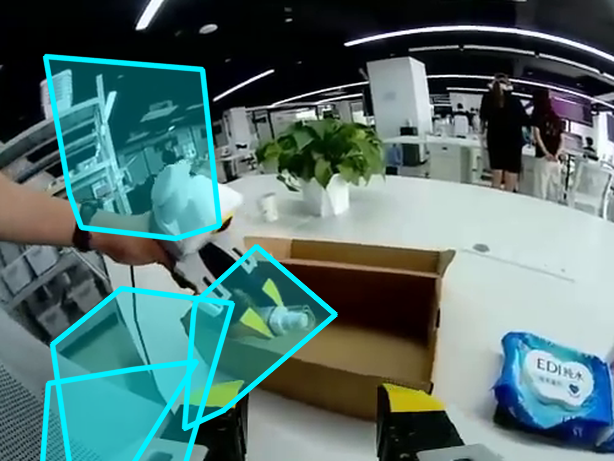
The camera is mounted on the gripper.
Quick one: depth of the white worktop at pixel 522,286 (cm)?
33.8 cm
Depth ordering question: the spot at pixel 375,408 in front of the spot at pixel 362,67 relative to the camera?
yep
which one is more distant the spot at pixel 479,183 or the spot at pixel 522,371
the spot at pixel 479,183
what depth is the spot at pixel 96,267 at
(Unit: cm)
72.5 cm
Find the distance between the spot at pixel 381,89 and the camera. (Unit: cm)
489.3 cm
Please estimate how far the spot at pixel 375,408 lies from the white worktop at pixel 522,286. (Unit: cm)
36.2 cm
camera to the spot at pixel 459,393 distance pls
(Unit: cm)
20.9 cm
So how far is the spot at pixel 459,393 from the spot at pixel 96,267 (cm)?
109.0 cm
